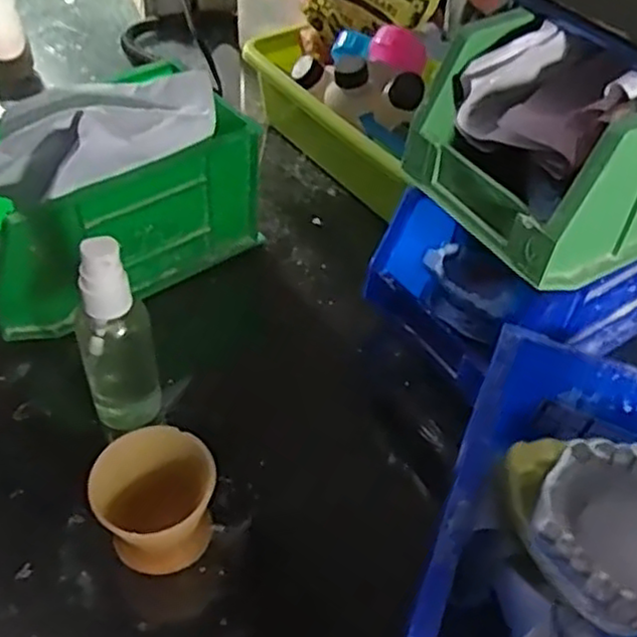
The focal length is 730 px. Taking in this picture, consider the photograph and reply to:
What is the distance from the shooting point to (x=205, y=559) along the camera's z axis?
334 mm

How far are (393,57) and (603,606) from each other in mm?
342

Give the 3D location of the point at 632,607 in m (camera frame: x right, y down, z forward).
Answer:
(0.108, 0.099, 0.253)

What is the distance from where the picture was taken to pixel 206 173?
40.9cm

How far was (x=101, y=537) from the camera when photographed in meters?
0.337

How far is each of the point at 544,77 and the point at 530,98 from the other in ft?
0.043

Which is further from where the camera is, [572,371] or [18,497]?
[18,497]

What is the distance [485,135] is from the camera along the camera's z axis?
1.153ft

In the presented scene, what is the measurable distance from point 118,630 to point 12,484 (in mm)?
95

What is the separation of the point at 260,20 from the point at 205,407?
371 millimetres

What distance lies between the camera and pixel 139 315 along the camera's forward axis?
33.0 cm

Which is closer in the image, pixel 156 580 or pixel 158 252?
pixel 156 580

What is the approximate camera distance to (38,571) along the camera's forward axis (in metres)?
0.325

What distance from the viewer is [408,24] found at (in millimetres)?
510

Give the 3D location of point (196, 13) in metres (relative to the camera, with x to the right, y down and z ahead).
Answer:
(-0.108, -0.271, 0.647)

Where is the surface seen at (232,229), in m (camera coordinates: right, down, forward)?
(-0.053, -0.055, 0.450)

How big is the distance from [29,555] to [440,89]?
0.286 meters

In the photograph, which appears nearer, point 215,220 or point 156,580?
point 156,580

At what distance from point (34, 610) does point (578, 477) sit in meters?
0.233

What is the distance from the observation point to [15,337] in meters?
0.394

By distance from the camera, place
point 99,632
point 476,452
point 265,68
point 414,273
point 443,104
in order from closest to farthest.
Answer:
point 476,452 → point 99,632 → point 443,104 → point 414,273 → point 265,68

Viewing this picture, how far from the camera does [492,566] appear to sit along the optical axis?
0.288 metres

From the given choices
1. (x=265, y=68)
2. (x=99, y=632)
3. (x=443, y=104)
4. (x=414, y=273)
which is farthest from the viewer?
(x=265, y=68)
